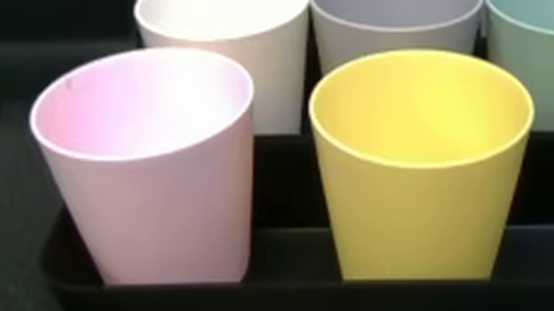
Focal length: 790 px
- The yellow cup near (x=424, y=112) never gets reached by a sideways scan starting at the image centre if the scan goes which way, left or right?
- left
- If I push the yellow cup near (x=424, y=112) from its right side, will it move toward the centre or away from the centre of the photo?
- toward the centre
